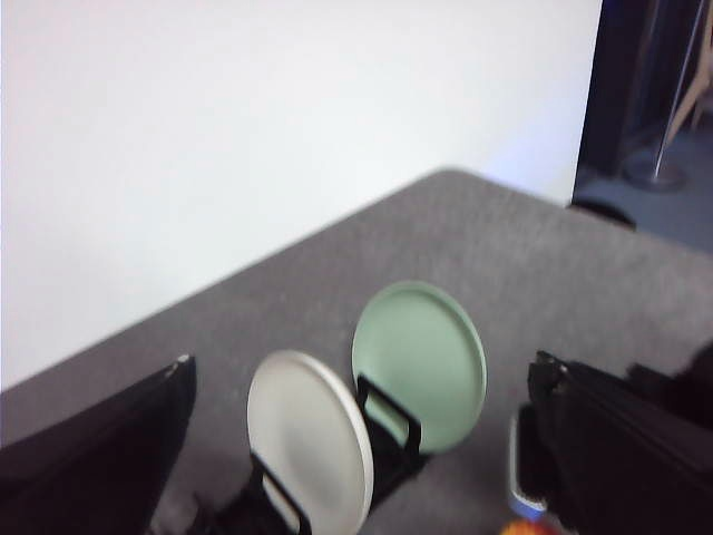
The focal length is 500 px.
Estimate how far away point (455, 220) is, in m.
1.082
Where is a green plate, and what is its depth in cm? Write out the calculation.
Location: (417, 348)
Edges: (370, 301), (477, 418)
Size in the image = √((477 − 370)² + (418 − 301)²) = 159 px
Physical size ≈ 19.3 cm
Distance from the camera = focal length × physical size ÷ size in the image = 500 × 19.3 ÷ 159 = 60.7 cm
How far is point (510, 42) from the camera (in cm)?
126.4
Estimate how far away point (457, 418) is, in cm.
58.1
